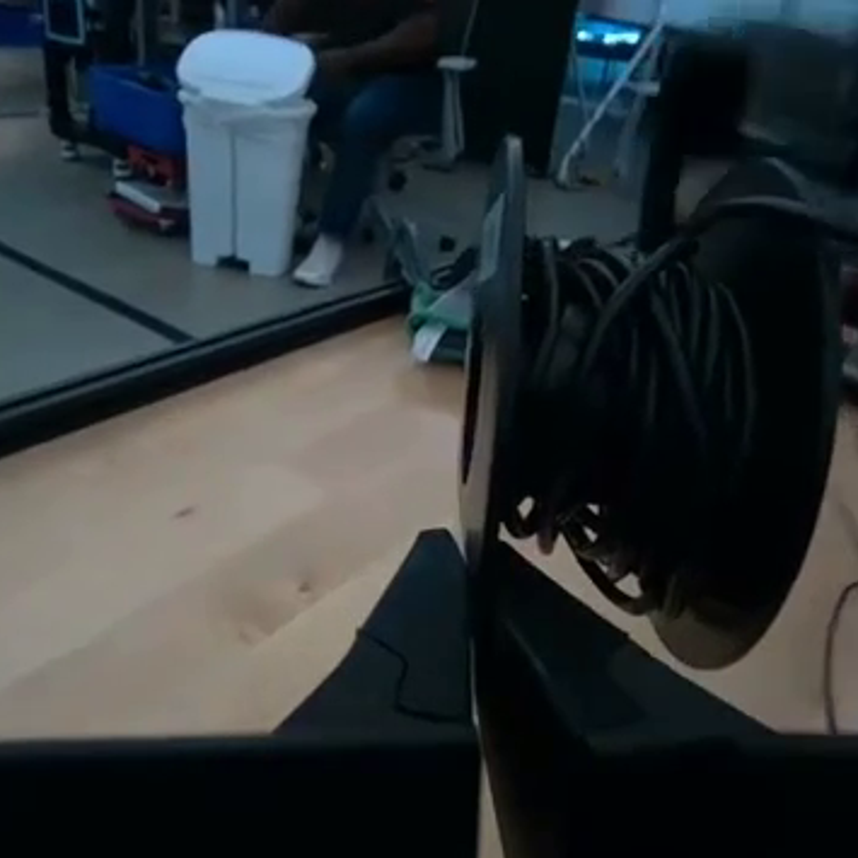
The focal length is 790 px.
The side-to-side move that centers the gripper on the black spool located at (762, 254) is 42 millimetres right.
The depth of the black spool located at (762, 254) is 114 millimetres.
In the gripper's camera frame, the direction toward the black spool located at (762, 254) is up.
